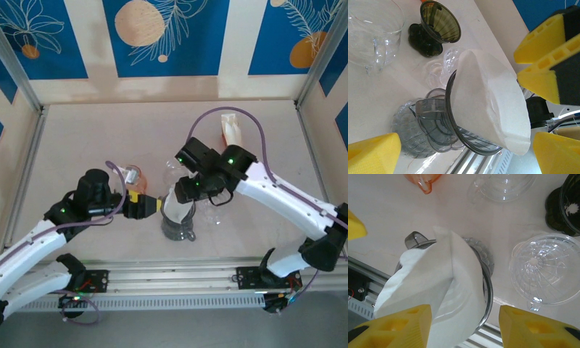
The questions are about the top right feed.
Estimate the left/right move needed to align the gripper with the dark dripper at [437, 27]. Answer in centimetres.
Left: 7.3cm.
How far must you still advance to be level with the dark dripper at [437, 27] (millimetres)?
Around 323mm.
